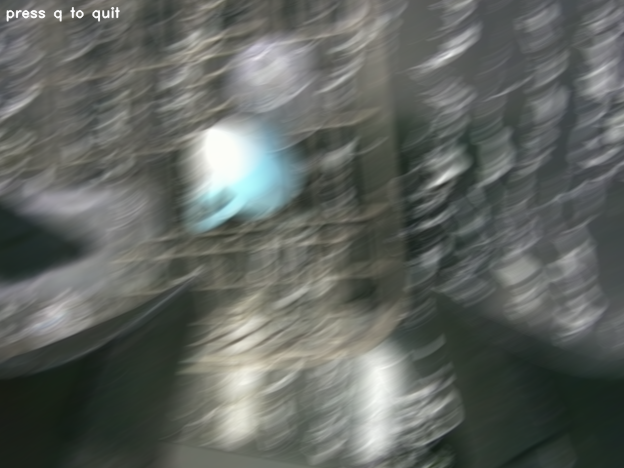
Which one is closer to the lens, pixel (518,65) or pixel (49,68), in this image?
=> pixel (518,65)
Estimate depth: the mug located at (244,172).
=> about 0.330 m
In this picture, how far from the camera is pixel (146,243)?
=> about 0.289 m
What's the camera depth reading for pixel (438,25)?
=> about 0.451 m
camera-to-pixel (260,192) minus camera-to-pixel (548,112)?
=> about -0.065 m
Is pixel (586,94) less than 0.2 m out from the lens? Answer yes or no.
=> no
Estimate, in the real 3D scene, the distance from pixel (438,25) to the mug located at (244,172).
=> about 0.312 m
